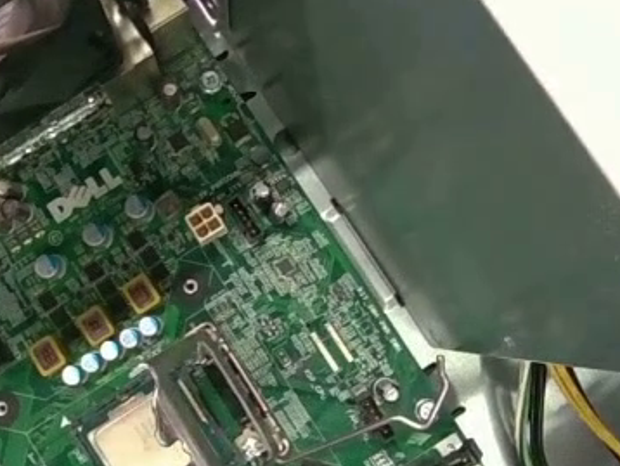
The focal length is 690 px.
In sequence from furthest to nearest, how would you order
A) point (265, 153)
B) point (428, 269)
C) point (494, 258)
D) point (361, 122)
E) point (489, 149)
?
point (265, 153) > point (428, 269) > point (361, 122) > point (494, 258) > point (489, 149)

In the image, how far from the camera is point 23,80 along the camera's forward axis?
171 millimetres

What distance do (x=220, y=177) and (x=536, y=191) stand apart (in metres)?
0.14

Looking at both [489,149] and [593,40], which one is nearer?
[593,40]

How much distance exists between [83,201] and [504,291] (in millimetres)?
143

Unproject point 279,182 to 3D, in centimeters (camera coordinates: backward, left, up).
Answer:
(-23.6, 1.1, 1.7)

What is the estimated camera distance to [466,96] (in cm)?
11.7

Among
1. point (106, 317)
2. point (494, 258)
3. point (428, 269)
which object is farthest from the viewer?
point (106, 317)

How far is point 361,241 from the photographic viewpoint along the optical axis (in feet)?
0.79

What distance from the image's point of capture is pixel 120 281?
0.23 metres

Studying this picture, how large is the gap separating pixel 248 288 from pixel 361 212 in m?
0.04

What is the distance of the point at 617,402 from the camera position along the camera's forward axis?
0.812 feet

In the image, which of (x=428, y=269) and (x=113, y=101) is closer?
(x=428, y=269)

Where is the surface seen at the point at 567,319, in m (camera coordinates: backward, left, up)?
(-0.132, -0.047, -0.016)

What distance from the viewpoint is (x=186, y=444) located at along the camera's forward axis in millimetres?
214

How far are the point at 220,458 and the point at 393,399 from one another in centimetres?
6.0

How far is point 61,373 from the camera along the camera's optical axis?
212 mm

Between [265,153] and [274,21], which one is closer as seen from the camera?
[274,21]

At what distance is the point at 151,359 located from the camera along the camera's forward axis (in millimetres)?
219

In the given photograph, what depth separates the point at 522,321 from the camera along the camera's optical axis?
0.15 m

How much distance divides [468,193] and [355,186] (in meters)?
0.08

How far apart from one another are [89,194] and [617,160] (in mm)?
176

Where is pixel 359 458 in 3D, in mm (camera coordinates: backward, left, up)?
(-226, -16, -75)
